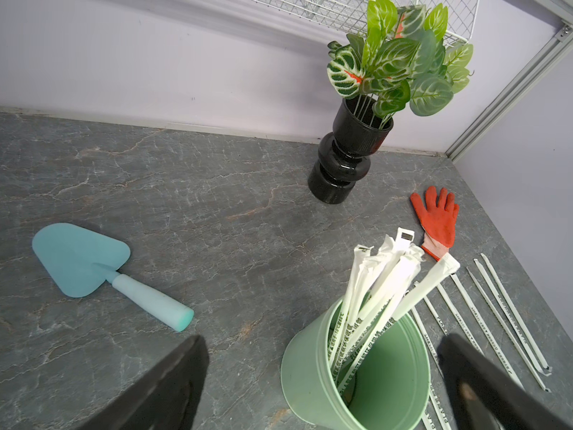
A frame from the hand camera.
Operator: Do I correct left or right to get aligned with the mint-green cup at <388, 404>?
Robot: right
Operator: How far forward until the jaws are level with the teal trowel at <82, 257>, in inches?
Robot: 7.1 in
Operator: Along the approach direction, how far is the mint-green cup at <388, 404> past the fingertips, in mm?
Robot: 70 mm
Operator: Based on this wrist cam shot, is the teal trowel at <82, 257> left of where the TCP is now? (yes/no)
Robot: yes
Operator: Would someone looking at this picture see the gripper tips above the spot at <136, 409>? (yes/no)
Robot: yes
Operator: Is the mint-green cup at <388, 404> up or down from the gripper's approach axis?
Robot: down
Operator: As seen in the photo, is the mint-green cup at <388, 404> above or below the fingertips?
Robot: below
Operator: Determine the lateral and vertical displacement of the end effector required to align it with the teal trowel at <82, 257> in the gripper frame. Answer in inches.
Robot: 11.5 in left; 3.7 in down
